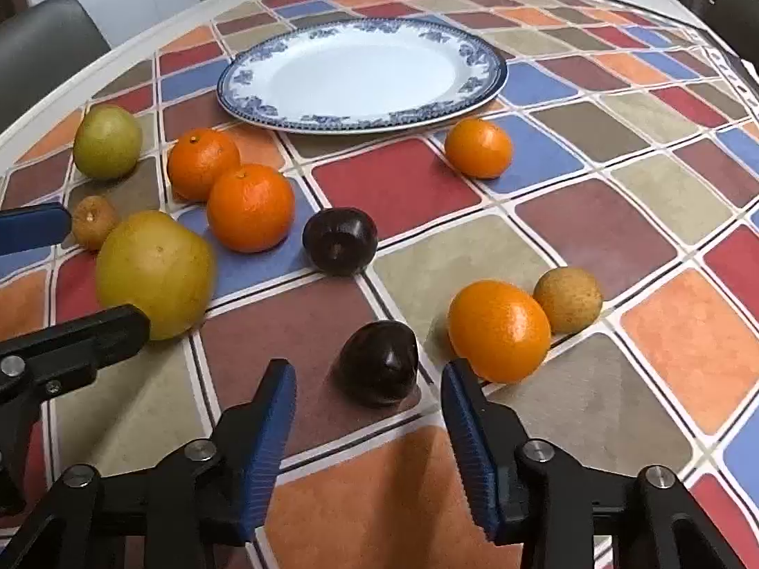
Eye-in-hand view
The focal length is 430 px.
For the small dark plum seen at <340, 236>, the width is 3.0cm.
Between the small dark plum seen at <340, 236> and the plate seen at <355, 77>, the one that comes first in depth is the small dark plum.
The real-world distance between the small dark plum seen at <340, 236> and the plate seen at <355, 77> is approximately 18.4cm.
